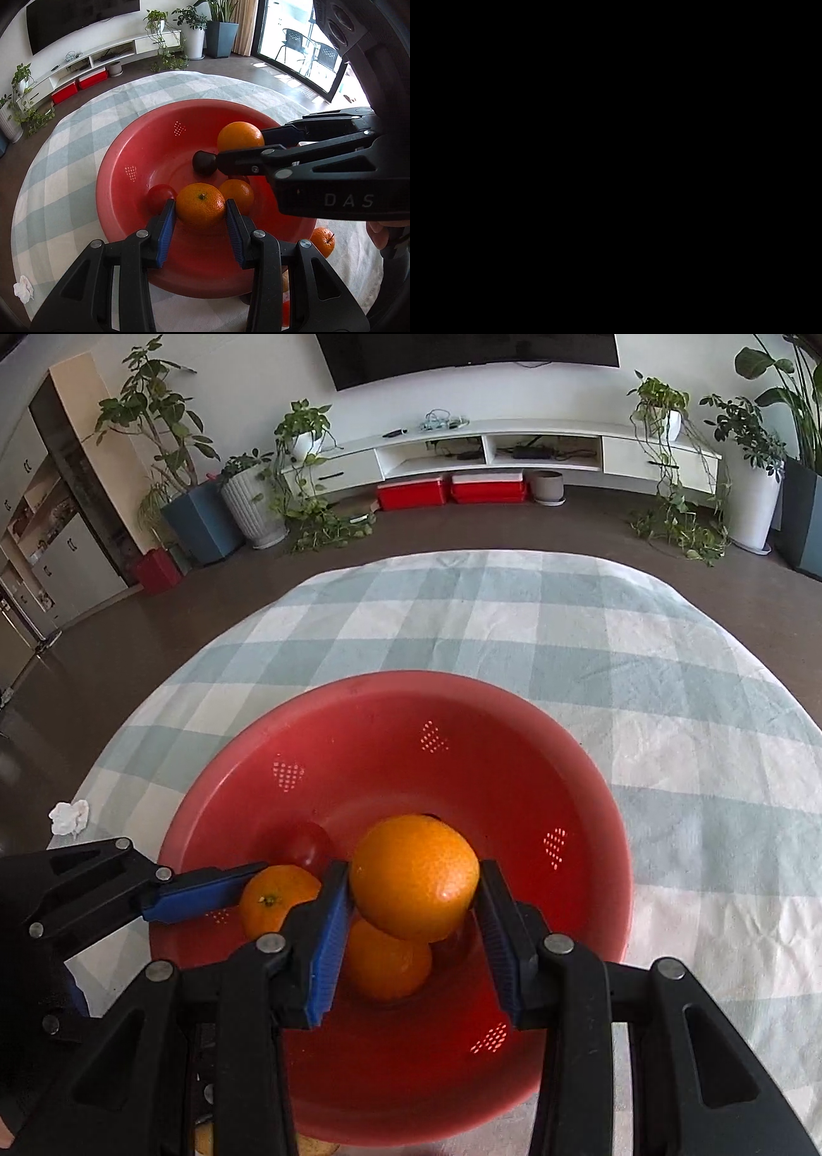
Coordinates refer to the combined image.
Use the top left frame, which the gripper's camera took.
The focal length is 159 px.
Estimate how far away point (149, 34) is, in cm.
117.5
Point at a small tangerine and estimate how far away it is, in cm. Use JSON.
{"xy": [322, 241], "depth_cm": 10.9}
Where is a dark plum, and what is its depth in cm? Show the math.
Pixel: (204, 162)
Endpoints: (201, 175), (207, 152)
Apparent size = √((207 - 201)² + (175 - 152)²) = 24 px
Actual size ≈ 2.7 cm
Depth = focal length × actual size / apparent size = 159 × 2.7 / 24 = 17.9 cm
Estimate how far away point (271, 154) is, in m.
0.08
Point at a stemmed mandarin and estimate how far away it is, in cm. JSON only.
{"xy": [201, 205], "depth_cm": 10.3}
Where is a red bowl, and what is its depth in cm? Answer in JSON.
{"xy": [114, 158], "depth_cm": 12.8}
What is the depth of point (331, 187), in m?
0.04
